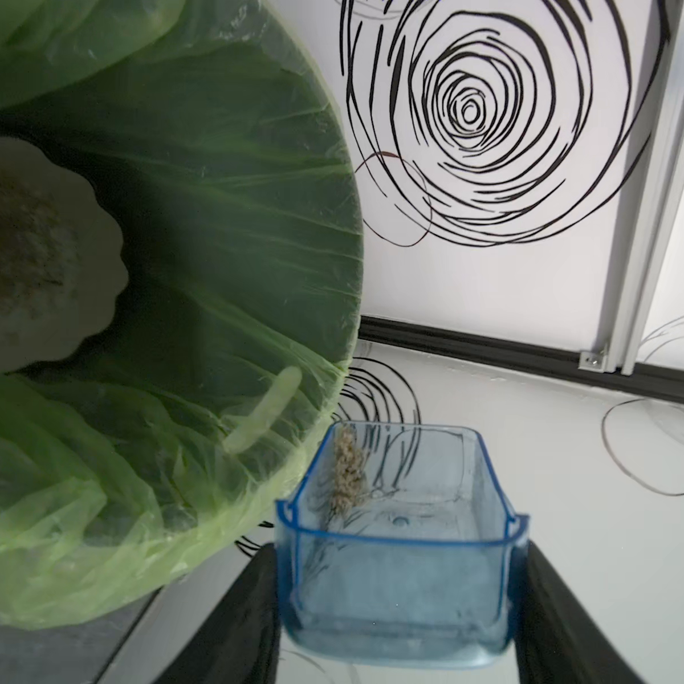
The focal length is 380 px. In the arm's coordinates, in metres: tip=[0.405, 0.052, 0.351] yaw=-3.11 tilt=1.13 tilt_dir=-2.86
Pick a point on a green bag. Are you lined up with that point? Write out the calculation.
Green bag: at (55, 485)
Going straight down, the gripper lands at: (91, 433)
Gap right in the image: about -0.026 m
Gap up in the image: about 0.003 m
Image right, in the arm's axes = (cos(yaw), sin(yaw)) = (cos(-3.11), sin(-3.11)) = (-1.000, -0.032)
Image up, in the arm's axes = (-sin(yaw), cos(yaw)) = (0.032, -1.000)
Move = gap right * image right + gap up * image up = -0.026 * (-1.000, -0.032) + 0.003 * (0.032, -1.000) = (0.026, -0.002) m
Target = tip + move = (0.405, 0.052) + (0.026, -0.002) = (0.431, 0.050) m
Distance to move = sqrt(0.026^2 + (-0.002)^2) = 0.026 m
Lined up (within 0.02 m)? 0.026 >= 0.02, so no
